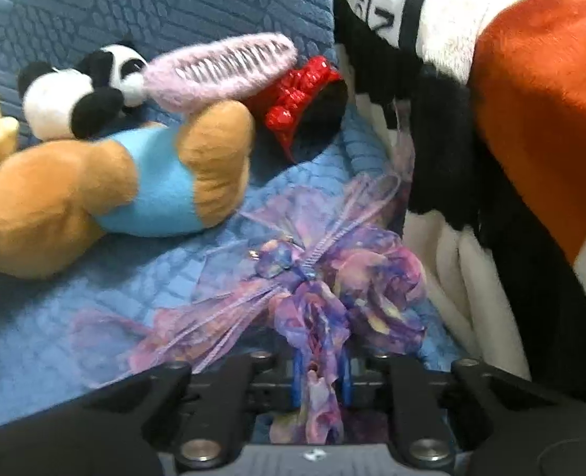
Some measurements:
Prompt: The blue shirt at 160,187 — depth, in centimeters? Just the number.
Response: 21

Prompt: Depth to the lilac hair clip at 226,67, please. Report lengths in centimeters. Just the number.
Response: 21

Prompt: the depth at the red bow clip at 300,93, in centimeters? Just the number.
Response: 26

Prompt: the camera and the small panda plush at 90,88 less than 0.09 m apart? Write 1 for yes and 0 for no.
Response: 0

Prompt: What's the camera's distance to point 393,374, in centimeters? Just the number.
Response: 9

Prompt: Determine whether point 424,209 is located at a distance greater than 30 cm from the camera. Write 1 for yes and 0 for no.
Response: 0

